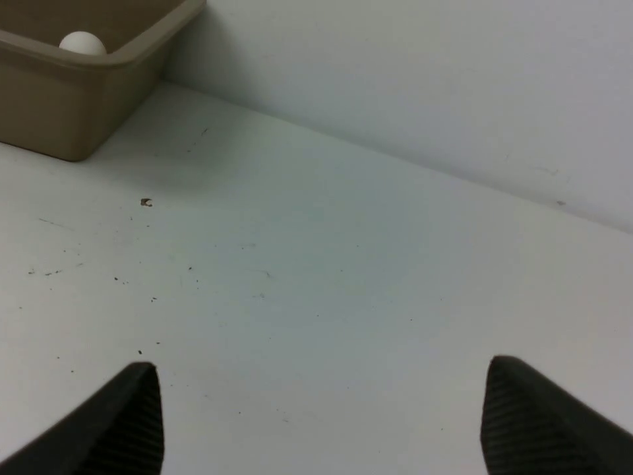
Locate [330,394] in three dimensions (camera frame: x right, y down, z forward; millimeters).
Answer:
(7, 85, 321)

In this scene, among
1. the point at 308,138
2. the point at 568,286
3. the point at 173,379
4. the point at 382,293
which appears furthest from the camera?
the point at 308,138

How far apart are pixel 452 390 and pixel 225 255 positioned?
0.543 ft

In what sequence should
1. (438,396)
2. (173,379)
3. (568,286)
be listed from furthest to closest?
(568,286)
(438,396)
(173,379)

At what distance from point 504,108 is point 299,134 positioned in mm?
191

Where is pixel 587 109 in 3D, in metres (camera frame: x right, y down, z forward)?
(0.241, -0.114, 0.543)

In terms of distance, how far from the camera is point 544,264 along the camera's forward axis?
0.496m

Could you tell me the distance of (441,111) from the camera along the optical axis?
1.859 feet

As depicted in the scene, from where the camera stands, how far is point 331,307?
38.1 cm

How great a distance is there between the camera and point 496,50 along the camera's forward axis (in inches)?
20.79

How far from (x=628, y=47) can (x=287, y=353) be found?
0.395 m

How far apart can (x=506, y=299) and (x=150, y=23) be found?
0.389m

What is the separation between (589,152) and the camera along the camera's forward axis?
565 mm

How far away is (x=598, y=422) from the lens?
91 millimetres

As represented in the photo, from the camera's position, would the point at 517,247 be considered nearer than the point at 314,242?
No

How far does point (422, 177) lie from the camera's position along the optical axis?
1.869 ft

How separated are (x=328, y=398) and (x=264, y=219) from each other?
0.165 metres

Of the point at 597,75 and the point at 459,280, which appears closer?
the point at 459,280

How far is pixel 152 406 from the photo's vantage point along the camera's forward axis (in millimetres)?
107

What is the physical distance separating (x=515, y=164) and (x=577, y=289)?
154 millimetres

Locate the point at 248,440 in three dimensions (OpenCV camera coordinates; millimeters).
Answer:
(-33, 97, 284)

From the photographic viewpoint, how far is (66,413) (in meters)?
0.271

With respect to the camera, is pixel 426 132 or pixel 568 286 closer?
pixel 568 286
